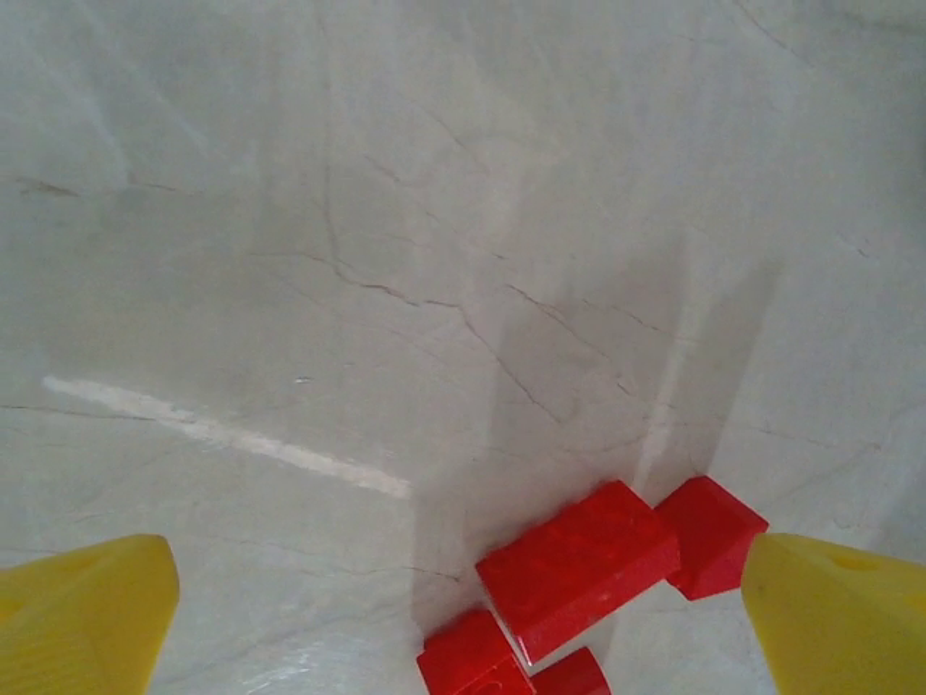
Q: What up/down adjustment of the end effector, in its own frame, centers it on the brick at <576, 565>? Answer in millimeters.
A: 75 mm down.
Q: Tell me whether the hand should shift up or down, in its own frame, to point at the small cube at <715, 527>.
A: Down.
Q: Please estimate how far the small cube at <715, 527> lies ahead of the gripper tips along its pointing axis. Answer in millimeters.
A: 96 mm.
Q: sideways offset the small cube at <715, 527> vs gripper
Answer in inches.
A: 4 in to the right.
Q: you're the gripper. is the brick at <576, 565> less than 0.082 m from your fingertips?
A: No.
